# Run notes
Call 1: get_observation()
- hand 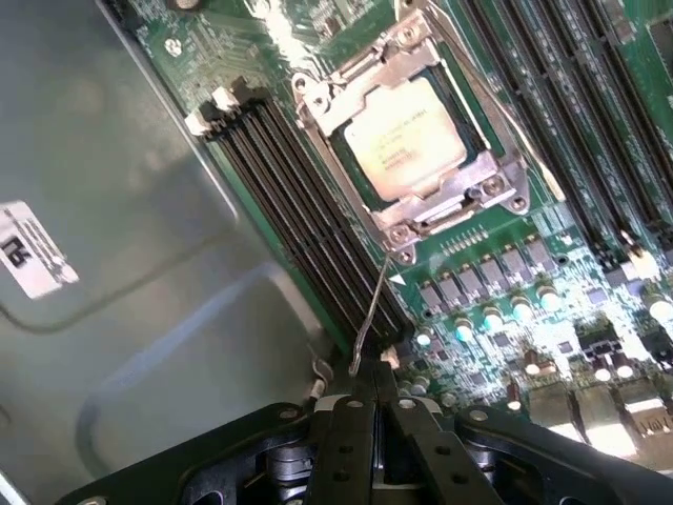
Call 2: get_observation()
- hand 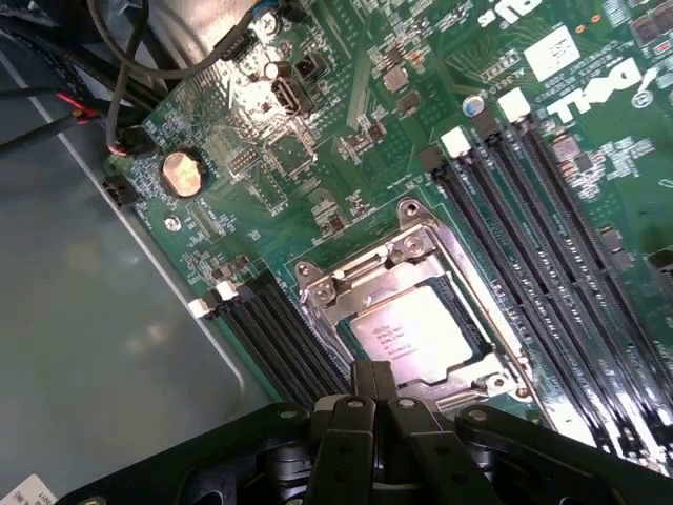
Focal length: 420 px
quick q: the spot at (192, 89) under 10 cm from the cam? No
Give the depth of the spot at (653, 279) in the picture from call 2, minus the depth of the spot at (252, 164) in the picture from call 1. -5.9 cm
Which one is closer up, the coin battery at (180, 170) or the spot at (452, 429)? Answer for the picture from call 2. The spot at (452, 429)
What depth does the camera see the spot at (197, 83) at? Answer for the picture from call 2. 17.1 cm
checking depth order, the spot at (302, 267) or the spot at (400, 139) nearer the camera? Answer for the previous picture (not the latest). The spot at (400, 139)
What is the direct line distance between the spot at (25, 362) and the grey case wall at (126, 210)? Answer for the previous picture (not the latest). 6.8 cm
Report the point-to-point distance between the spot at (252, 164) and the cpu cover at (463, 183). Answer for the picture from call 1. 10.1 cm
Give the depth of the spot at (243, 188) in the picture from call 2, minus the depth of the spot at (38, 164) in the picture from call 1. 4.3 cm
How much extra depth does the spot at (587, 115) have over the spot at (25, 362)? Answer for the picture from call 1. 4.0 cm
